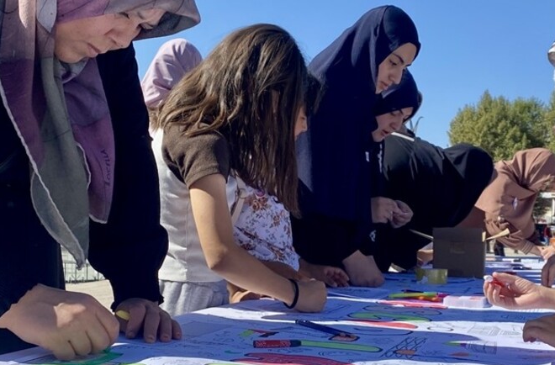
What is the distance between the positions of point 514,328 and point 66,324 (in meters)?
1.03

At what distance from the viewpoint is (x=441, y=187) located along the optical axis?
13.4ft

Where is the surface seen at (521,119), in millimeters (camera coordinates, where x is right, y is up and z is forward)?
(11810, 3066, 37778)

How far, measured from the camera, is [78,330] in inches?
48.7

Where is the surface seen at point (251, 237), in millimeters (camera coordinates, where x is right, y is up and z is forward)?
(-78, -163, 2315)

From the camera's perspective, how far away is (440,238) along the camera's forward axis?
3234 millimetres

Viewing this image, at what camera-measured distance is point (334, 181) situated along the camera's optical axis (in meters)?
2.96

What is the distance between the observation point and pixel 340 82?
10.4 ft

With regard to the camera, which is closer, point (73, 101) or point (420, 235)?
point (73, 101)

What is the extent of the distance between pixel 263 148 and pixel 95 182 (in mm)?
695

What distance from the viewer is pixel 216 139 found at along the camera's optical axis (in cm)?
207

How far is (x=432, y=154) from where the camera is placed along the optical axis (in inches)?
165

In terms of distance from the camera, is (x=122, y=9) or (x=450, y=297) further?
(x=450, y=297)

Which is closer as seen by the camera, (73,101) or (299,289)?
(73,101)

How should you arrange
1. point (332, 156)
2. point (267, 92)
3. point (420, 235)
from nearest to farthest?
1. point (267, 92)
2. point (332, 156)
3. point (420, 235)

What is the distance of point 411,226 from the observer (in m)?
3.96

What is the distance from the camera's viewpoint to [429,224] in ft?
13.5

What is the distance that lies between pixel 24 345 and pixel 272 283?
0.71 m

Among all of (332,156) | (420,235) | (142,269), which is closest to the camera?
(142,269)

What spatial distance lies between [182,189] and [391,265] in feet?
6.23

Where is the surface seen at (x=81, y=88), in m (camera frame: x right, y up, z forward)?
(-0.40, 0.19, 1.63)

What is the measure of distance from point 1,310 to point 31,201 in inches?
13.3

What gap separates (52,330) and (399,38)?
227 centimetres
